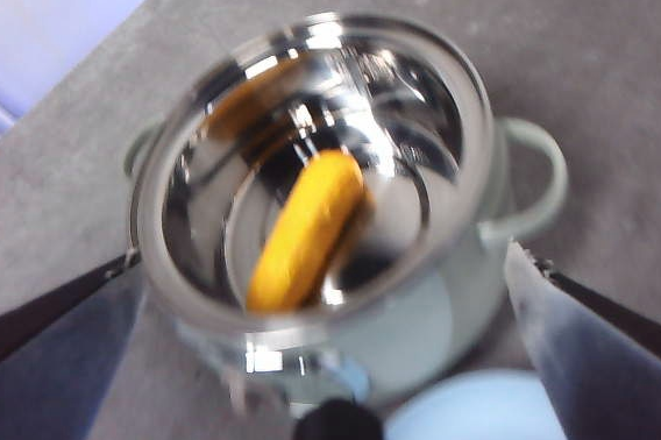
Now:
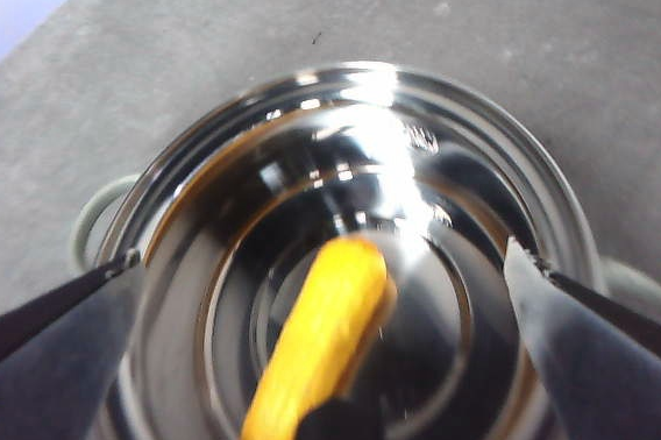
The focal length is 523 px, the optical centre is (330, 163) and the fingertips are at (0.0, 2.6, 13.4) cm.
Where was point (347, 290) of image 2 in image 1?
[327, 182]
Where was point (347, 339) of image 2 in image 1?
[329, 220]
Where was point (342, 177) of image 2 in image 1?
[329, 122]
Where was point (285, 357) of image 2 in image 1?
[282, 232]
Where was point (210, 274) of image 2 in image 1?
[233, 189]
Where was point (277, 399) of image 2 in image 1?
[275, 259]
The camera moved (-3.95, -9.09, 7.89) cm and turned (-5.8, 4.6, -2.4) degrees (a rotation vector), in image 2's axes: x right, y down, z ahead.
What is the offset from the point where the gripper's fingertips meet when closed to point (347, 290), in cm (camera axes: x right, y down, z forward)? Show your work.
In image 1: (327, 182)
Lens distortion: small
With the camera's turn undone = (327, 182) rotated by (5.8, -4.6, 2.4) degrees = (285, 128)
Disparity in y = 128 - 290 = -162 px
Pixels from centre = 128 - 163 = -35 px
Depth = (focal length * move down - pixels from centre * move ahead) / disparity = (523 * (-9.09) - (-35) * 7.89) / (-162) = (-4754.07 - (-276.15)) / (-162) = -4477.92 / (-162) = 27.6 cm
Right of the camera = (x - centre x) * depth / focal length = (347 - 330) * 27.6 / 523 = 0.9 cm
Down from the camera = (y - centre y) * depth / focal length = (290 - 163) * 27.6 / 523 = 6.7 cm
Offset = (right, down, depth) - fingertips = (0.9, 6.7, 27.6) - (0.0, 2.6, 13.4) = (0.9, 4.1, 14.2) cm
Is that point where the fingertips would close? no
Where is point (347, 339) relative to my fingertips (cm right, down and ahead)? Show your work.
In image 1: (329, 220)
Lens distortion: small
With the camera's turn undone = (329, 220) rotated by (5.8, -4.6, 2.4) degrees = (286, 166)
Disparity in y = 166 - 339 = -173 px
Pixels from centre = 166 - 163 = 3 px
Depth = (focal length * move down - pixels from centre * move ahead) / disparity = (523 * (-9.09) - 3 * 7.89) / (-173) = (-4754.07 - 23.67) / (-173) = -4777.74 / (-173) = 27.6 cm
Right of the camera = (x - centre x) * depth / focal length = (347 - 330) * 27.6 / 523 = 0.9 cm
Down from the camera = (y - centre y) * depth / focal length = (339 - 163) * 27.6 / 523 = 9.3 cm
Offset = (right, down, depth) - fingertips = (0.9, 9.3, 27.6) - (0.0, 2.6, 13.4) = (0.9, 6.7, 14.2) cm
Is that point where the fingertips would close? no
